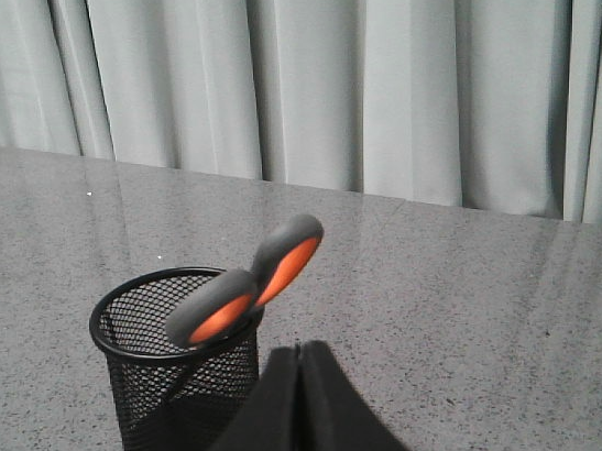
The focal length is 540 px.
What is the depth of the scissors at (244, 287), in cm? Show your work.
Physical size ≈ 7.3 cm
Edges: (173, 342), (322, 229)
Apparent size = sqrt((322 - 173)^2 + (342 - 229)^2) = 187 px
Distance from the camera = focal length * physical size / apparent size = 540 * 7.3 / 187 = 21.1 cm
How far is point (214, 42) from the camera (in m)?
0.713
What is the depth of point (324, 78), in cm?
68.5
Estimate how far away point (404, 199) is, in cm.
68.9
